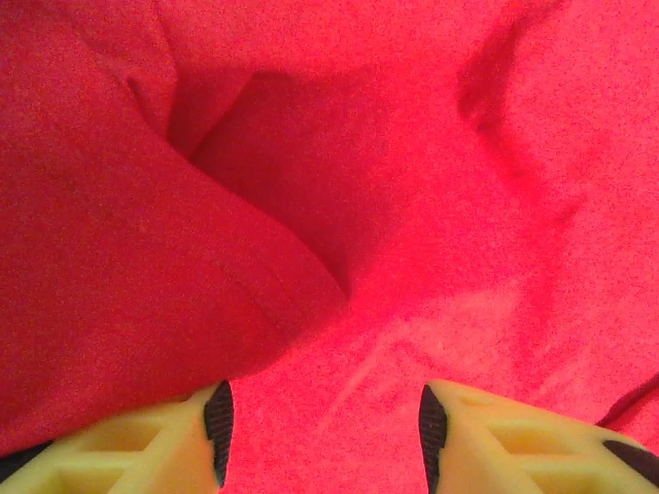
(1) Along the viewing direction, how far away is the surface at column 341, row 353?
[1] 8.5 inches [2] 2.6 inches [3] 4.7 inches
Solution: 3
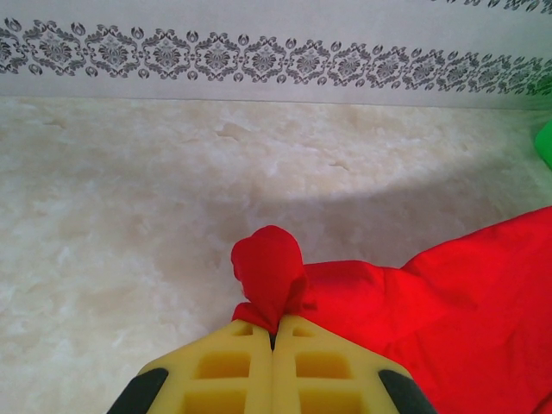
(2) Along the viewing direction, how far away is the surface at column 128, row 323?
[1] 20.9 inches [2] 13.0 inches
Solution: 2
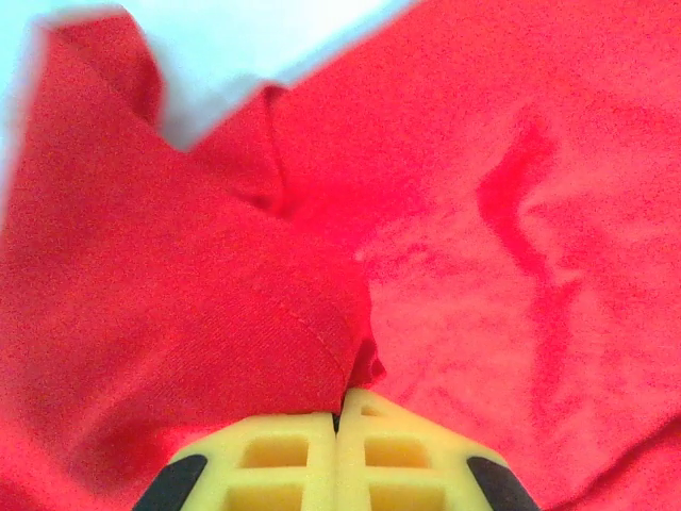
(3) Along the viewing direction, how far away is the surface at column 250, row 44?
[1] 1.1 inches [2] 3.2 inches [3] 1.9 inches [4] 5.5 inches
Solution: 4
